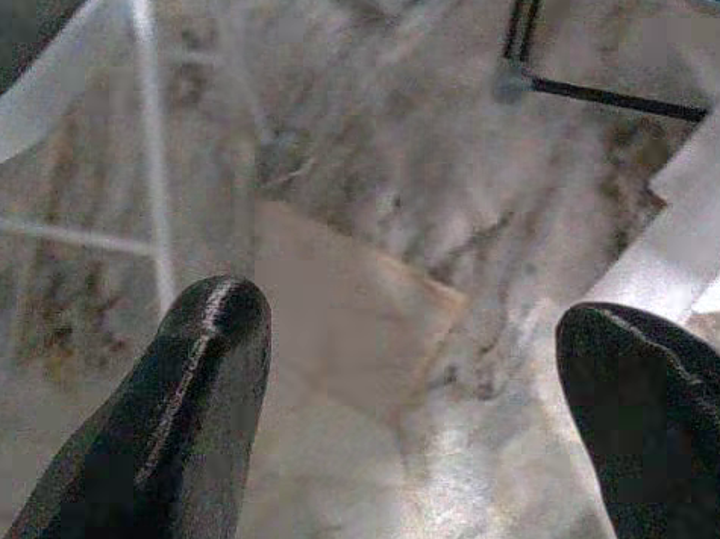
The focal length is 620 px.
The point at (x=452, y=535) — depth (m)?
Roughly 0.676 meters.

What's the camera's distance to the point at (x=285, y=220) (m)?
Roughly 0.900 meters.

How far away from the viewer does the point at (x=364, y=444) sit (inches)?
Roughly 28.9 inches.

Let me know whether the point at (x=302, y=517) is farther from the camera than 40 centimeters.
Yes.

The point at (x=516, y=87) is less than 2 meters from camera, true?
Yes.

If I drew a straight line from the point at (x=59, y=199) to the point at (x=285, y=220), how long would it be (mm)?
Roughly 341 millimeters.

